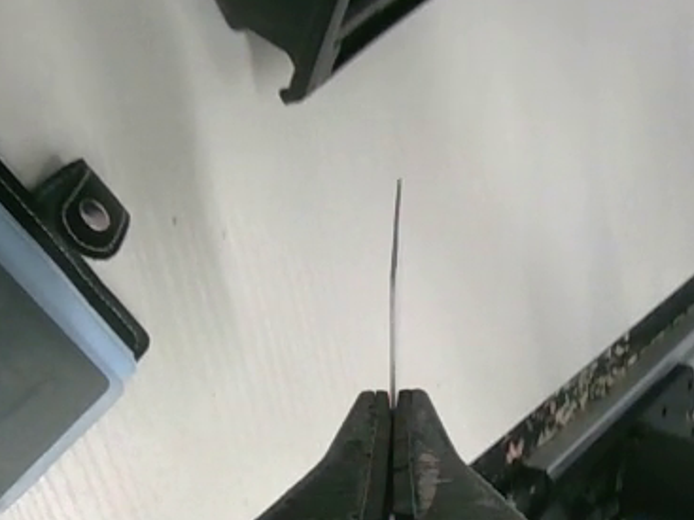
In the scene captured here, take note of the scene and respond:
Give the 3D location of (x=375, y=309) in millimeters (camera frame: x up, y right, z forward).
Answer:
(-22, 13, 357)

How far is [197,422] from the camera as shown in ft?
0.981

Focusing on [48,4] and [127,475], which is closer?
[48,4]

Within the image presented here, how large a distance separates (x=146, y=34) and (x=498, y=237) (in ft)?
0.681

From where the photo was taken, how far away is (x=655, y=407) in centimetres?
52.5

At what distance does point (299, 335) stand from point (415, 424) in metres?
0.212

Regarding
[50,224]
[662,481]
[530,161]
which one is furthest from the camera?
[662,481]

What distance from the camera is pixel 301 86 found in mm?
275

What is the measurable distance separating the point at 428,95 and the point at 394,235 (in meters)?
0.066

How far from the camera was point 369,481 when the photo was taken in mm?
97

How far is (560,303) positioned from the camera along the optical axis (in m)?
0.460

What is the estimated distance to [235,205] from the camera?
0.997 ft

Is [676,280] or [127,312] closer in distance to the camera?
[127,312]

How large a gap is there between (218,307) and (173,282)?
0.070ft

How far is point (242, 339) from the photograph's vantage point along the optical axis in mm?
310

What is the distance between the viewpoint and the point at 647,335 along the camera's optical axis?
53.9 cm

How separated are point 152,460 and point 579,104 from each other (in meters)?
0.304

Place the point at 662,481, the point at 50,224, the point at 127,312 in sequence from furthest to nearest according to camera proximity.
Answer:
the point at 662,481 → the point at 127,312 → the point at 50,224

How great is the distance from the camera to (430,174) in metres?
0.375

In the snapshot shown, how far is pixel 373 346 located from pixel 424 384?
1.61 inches

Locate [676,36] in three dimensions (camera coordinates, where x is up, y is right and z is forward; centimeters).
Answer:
(14.6, 21.5, 52.6)

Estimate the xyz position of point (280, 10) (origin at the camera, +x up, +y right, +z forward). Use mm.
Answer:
(78, -20, 263)

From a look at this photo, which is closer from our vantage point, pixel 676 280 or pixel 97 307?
pixel 97 307
